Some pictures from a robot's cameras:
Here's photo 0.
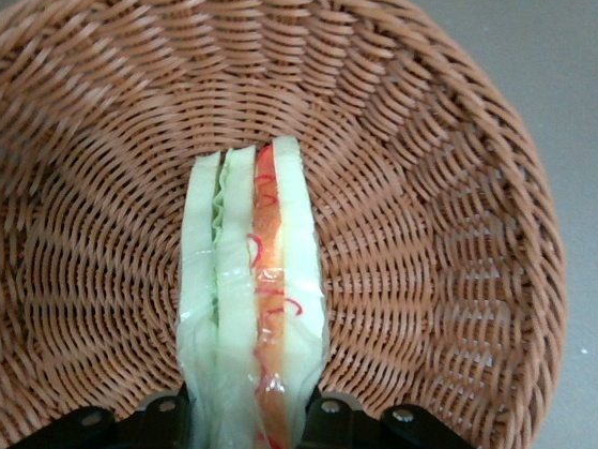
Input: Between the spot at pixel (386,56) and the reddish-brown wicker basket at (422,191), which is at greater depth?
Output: the reddish-brown wicker basket at (422,191)
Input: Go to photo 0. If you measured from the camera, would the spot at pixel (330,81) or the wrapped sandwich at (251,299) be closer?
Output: the wrapped sandwich at (251,299)
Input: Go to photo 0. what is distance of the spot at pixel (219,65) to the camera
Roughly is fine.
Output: ~204 mm
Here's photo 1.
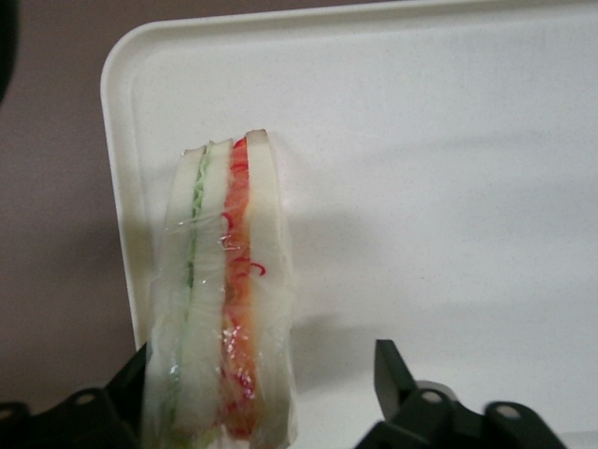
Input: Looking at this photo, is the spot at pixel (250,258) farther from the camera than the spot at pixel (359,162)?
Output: no
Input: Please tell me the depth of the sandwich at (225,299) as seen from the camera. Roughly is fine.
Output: ~130 mm
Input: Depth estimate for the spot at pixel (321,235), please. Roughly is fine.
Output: ~204 mm
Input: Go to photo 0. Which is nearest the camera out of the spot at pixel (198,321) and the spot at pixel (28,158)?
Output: the spot at pixel (198,321)
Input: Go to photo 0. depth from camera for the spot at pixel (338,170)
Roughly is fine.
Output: ~209 mm
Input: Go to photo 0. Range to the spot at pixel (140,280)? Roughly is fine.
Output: ~208 mm
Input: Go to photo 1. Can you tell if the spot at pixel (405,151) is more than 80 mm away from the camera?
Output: yes
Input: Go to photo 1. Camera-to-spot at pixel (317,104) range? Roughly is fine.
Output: ~196 mm
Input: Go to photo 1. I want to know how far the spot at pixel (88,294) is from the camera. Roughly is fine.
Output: ~209 mm
